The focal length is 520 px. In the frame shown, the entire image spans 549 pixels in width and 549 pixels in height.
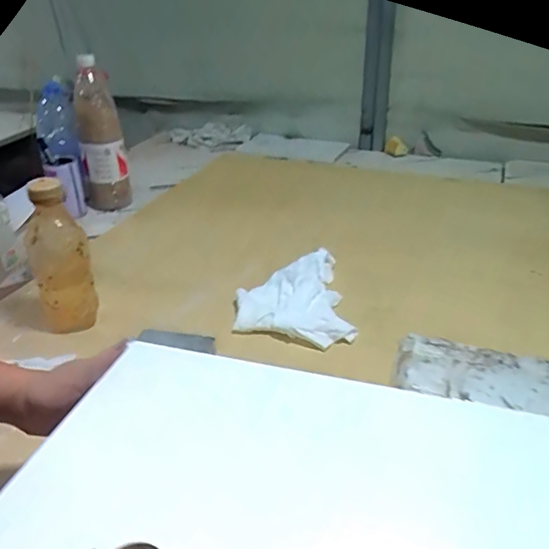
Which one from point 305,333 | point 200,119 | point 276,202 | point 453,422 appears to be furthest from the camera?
point 200,119

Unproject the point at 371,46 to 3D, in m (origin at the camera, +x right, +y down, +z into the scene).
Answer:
(0.256, -0.601, 1.363)

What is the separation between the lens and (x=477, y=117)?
1.167 m

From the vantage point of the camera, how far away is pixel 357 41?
4.558ft

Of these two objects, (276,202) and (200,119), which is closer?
(276,202)

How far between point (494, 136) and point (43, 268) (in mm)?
1068

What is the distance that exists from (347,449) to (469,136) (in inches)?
44.75

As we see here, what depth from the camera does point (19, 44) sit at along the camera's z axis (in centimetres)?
176.3

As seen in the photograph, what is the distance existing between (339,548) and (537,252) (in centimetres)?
64.9

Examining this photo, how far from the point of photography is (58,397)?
424mm

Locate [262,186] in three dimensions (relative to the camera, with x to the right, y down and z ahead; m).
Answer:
(-0.030, -0.215, 1.260)

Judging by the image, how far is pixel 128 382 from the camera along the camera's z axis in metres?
0.420

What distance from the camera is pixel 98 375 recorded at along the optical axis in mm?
423

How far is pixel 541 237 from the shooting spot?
88.1cm

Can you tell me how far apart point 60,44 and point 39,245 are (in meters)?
1.293

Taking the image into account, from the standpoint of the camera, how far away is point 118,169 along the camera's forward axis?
1100mm

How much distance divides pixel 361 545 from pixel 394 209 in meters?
0.769

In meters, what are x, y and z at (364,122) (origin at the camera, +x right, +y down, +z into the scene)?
(0.251, -0.420, 1.435)

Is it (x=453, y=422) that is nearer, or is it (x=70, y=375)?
(x=453, y=422)

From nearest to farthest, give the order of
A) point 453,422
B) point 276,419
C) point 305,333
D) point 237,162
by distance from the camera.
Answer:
1. point 453,422
2. point 276,419
3. point 305,333
4. point 237,162

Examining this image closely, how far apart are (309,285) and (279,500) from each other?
0.386 metres

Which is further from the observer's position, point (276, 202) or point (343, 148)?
point (343, 148)

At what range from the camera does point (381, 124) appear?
1.369m
